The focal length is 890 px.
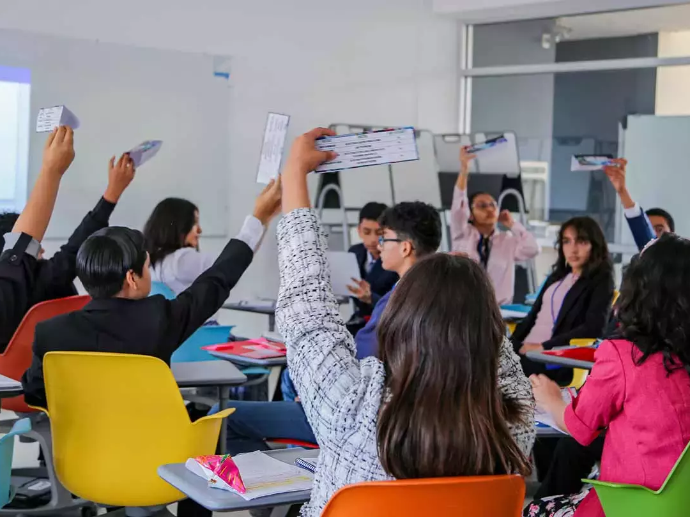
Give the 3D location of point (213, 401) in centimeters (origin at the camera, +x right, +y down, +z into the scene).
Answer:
(-58, 63, 392)

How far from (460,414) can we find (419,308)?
195 millimetres

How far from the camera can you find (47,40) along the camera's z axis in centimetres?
580

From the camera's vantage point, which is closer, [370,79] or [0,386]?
[0,386]

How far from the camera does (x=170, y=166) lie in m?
6.55

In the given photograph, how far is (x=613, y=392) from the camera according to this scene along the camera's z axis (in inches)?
91.1

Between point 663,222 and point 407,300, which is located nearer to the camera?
point 407,300

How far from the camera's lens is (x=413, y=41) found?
8148 mm

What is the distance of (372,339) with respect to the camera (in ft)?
10.4

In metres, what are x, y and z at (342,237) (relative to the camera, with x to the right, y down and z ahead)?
(-0.02, -0.18, 7.64)

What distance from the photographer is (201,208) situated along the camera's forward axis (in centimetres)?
674

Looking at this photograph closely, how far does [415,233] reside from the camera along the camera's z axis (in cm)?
374

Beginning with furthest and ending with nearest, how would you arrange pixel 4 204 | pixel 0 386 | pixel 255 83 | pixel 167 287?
pixel 255 83, pixel 4 204, pixel 167 287, pixel 0 386

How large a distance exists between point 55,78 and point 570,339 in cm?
367

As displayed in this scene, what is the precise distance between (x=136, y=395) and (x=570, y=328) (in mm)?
2747

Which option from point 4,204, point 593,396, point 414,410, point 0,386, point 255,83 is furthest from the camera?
point 255,83

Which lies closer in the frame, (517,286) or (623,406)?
(623,406)

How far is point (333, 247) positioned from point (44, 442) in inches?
185

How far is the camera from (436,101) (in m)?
8.44

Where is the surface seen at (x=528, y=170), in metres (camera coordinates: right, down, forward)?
(1.70, -0.82, 8.32)

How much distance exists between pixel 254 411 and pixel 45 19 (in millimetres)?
3713

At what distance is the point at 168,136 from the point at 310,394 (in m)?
5.19

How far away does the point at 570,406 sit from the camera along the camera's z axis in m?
2.40
